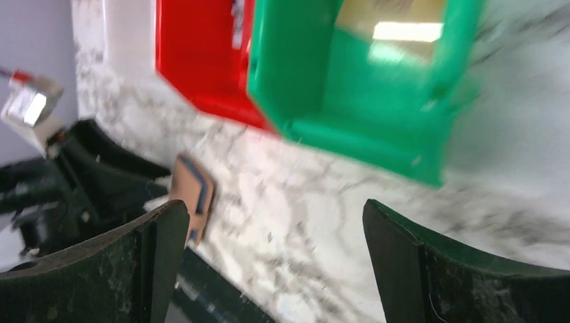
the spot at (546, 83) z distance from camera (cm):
16.5
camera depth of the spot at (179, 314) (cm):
49.7
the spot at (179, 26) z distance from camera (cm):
27.0
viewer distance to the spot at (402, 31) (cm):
20.7
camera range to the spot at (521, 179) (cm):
17.8
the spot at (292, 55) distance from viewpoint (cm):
21.1
